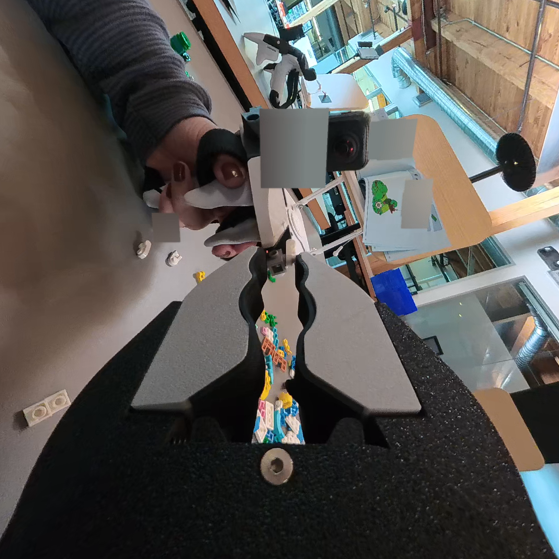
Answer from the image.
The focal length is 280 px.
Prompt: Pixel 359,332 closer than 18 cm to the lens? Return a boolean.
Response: True

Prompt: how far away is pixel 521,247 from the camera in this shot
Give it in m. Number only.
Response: 3.607

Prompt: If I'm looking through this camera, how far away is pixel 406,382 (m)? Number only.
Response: 0.069

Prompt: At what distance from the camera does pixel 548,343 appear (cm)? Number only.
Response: 329.2

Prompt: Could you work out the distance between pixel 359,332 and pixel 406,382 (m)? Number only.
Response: 0.018

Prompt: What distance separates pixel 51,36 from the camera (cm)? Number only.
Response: 20.0

